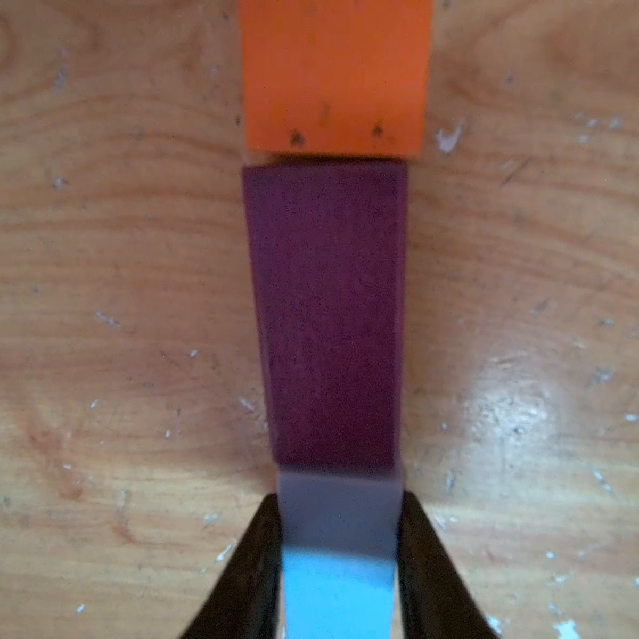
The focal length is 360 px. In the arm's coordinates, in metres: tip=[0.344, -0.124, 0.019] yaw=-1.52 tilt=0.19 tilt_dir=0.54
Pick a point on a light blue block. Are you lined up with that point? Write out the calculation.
Light blue block: at (336, 586)
Spot straight below the gripper: (339, 511)
Error right in the image ≈ -0.001 m
Error up in the image ≈ -0.012 m
Image right, in the arm's axes = (cos(yaw), sin(yaw)) = (cos(-1.52), sin(-1.52)) = (0.051, -0.999)
Image up, in the arm's axes = (-sin(yaw), cos(yaw)) = (0.999, 0.051)
Move = error right × image right + error up × image up = -0.001 × (0.051, -0.999) + (-0.012) × (0.999, 0.051) = (-0.012, 0.000) m
New position = tip + move = (0.344, -0.124) + (-0.012, 0.000) = (0.332, -0.124) m
Length of the move = √((-0.012)² + 0.000²) = 0.012 m
Lined up (within 0.02 m)? 0.012 < 0.02, so yes
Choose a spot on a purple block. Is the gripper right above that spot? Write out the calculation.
Purple block: at (330, 309)
Spot straight below the gripper: (339, 511)
Error right in the image ≈ -0.001 m
Error up in the image ≈ 0.056 m
Image right, in the arm's axes = (cos(yaw), sin(yaw)) = (cos(-1.52), sin(-1.52)) = (0.051, -0.999)
Image up, in the arm's axes = (-sin(yaw), cos(yaw)) = (0.999, 0.051)
Move = error right × image right + error up × image up = -0.001 × (0.051, -0.999) + 0.056 × (0.999, 0.051) = (0.056, 0.004) m
New position = tip + move = (0.344, -0.124) + (0.056, 0.004) = (0.400, -0.120) m
Length of the move = √(0.056² + 0.004²) = 0.056 m
Lined up (within 0.02 m)? 0.056 ≥ 0.02, so no
